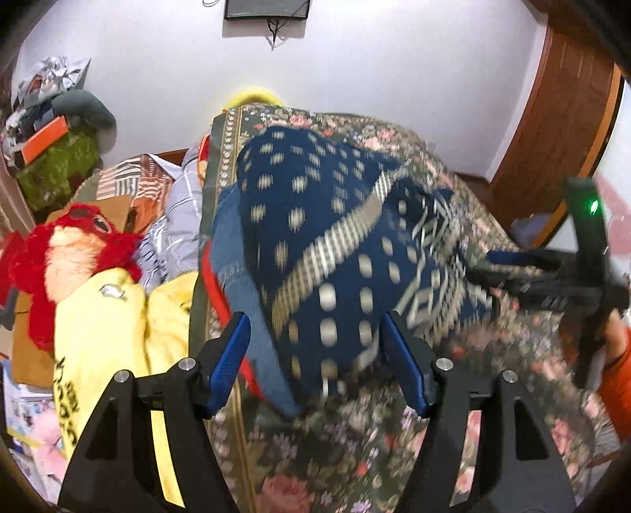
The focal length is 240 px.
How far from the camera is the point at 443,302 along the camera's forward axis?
13.1 centimetres

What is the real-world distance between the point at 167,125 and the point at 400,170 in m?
1.375

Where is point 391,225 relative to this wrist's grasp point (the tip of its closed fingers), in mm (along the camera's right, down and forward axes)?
(52, -54, 30)

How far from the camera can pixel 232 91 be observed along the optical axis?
1012 millimetres

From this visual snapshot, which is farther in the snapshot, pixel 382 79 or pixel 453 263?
pixel 382 79

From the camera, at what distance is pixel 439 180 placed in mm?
556

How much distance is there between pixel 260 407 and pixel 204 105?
4.509 feet

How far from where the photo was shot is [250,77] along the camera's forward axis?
3.218 feet

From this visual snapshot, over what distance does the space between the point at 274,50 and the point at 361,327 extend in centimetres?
134.0

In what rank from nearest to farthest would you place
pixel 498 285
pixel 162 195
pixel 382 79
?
pixel 498 285 → pixel 162 195 → pixel 382 79

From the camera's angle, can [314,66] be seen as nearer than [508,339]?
No

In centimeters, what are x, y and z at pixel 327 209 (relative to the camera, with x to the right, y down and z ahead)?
(0.7, -2.7, 14.4)

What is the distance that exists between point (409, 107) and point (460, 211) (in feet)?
3.764

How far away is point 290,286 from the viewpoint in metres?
0.126

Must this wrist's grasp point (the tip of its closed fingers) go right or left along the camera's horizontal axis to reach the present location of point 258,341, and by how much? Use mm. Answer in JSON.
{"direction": "left", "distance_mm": 43}

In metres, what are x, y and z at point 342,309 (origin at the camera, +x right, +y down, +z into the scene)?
(0.013, 0.026, 0.112)

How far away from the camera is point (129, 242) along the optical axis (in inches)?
13.58

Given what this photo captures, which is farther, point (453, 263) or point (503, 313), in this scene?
point (503, 313)

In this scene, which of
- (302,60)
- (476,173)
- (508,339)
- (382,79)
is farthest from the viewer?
(476,173)

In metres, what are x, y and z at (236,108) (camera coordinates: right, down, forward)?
(-0.190, -0.346, 0.478)

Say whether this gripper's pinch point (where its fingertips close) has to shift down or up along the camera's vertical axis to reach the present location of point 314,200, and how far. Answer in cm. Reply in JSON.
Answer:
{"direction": "up", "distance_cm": 6.9}

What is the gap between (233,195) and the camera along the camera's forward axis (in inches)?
11.04

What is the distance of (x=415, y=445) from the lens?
0.187 metres

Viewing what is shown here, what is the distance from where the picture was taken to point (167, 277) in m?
0.381

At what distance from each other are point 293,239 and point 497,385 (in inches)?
4.82

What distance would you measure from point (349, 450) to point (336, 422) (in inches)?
1.41

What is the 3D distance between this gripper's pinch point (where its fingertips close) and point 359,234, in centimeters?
5.3
